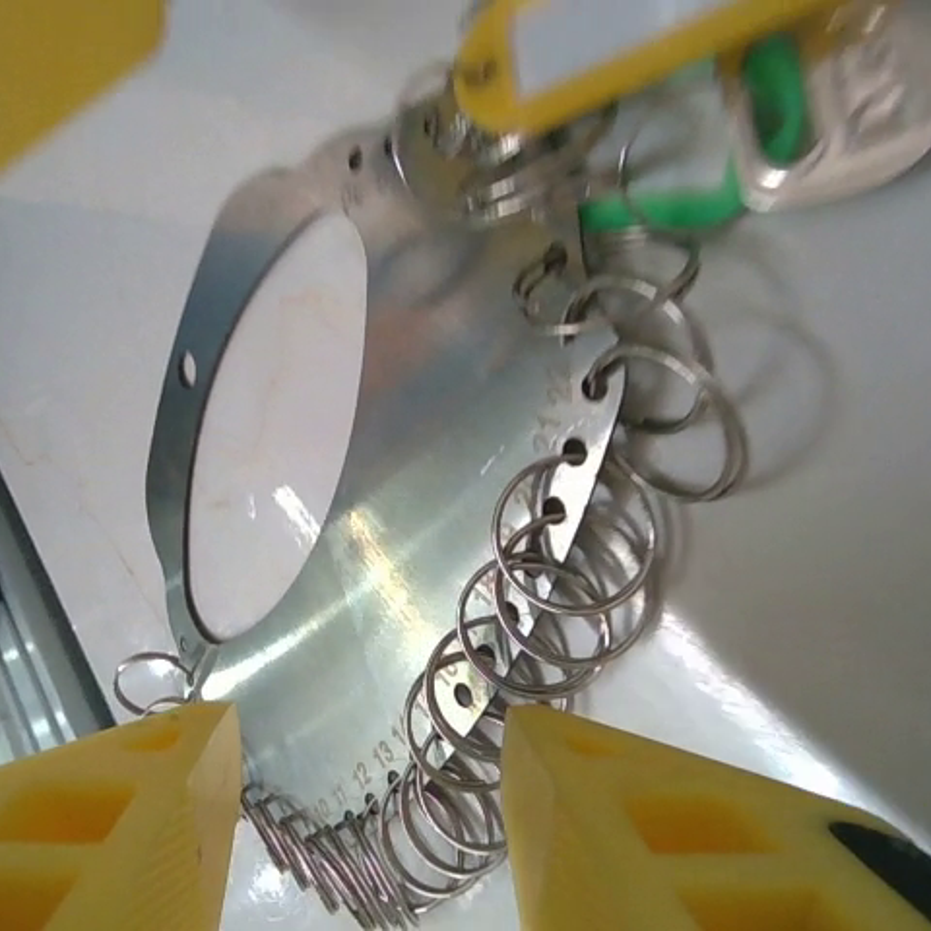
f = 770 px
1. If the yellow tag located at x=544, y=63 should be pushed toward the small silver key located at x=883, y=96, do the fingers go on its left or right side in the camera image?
left
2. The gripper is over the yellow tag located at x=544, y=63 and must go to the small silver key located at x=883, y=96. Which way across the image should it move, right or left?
right
